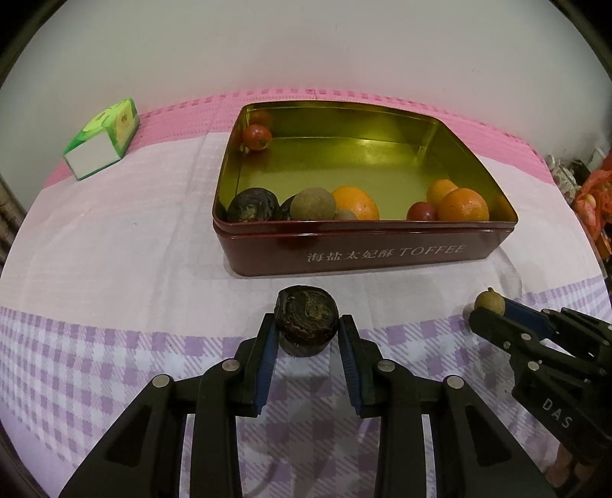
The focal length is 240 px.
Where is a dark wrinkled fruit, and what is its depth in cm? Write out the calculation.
Position in the image: (305, 310)
Edges: (275, 320), (338, 320)
Size in the image = 338 - 275 = 63 px
Physical size ≈ 3.1 cm
Distance from the camera = focal length * physical size / size in the image = 240 * 3.1 / 63 = 11.8 cm
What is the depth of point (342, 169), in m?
0.220
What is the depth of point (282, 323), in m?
0.108
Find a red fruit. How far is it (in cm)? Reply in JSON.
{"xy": [256, 137], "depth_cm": 21.1}
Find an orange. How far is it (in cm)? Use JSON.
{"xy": [354, 199], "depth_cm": 15.2}
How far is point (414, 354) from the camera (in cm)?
13.1
